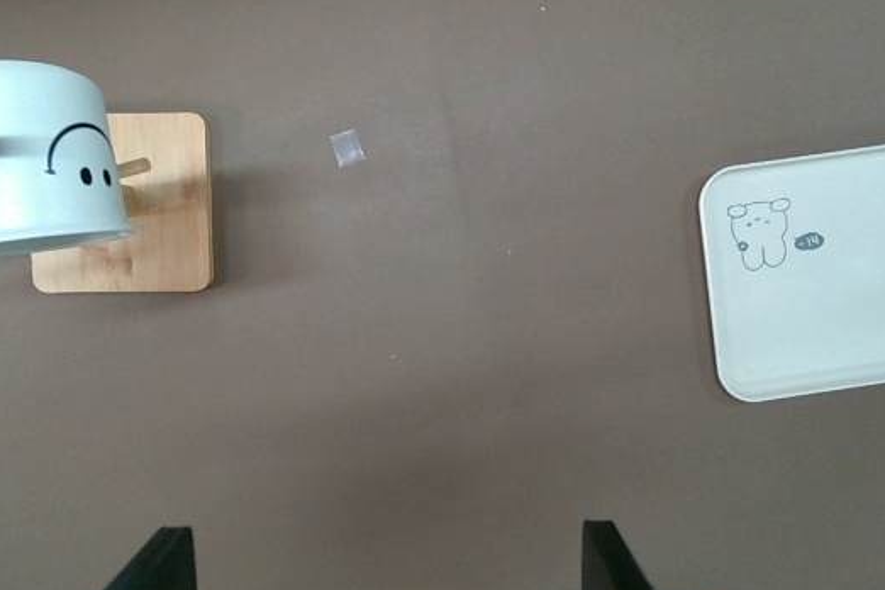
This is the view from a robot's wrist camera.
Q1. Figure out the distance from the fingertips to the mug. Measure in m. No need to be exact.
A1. 0.27

